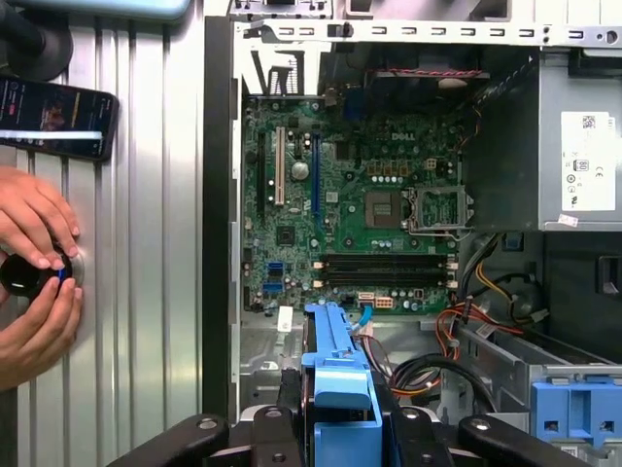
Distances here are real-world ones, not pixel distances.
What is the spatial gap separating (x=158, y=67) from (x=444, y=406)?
0.498 meters

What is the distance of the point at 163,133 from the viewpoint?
1.487 ft

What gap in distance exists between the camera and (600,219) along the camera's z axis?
0.982 feet

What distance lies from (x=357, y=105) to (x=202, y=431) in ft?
1.232

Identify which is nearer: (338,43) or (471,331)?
(338,43)

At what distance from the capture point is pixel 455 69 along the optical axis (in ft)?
0.967

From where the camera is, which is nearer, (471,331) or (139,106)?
(471,331)

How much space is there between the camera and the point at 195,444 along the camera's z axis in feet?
0.307

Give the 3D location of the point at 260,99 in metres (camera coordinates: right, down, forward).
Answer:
(-0.057, -0.157, 0.435)

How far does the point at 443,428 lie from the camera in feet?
0.356

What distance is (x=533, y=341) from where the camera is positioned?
38.6 centimetres

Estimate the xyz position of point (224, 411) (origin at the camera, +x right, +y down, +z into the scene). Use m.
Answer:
(-0.063, 0.127, 0.281)

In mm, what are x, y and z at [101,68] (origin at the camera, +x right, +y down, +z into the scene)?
(-249, -201, 451)

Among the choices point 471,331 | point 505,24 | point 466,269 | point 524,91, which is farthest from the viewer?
point 466,269

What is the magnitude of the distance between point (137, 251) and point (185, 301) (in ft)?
0.268

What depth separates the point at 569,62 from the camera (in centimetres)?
29.6

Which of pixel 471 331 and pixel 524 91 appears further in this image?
pixel 471 331

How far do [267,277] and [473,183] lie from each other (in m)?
0.249

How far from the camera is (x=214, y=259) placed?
28.0cm

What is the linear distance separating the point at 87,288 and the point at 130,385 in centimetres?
12.7

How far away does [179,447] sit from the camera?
92 millimetres

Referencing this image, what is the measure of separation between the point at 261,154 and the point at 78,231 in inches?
9.29

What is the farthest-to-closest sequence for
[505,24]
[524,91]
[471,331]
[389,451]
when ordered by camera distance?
[471,331], [524,91], [505,24], [389,451]
